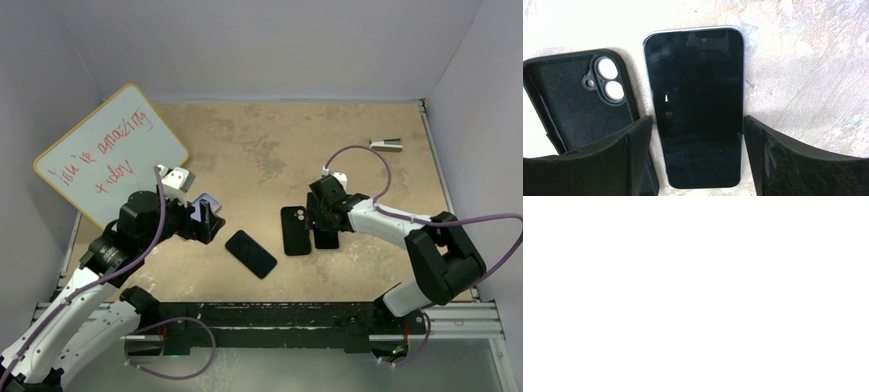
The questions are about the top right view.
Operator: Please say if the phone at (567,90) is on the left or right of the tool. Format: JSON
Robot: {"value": "left"}
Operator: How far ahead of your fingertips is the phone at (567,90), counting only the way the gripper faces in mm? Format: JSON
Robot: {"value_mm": 12}
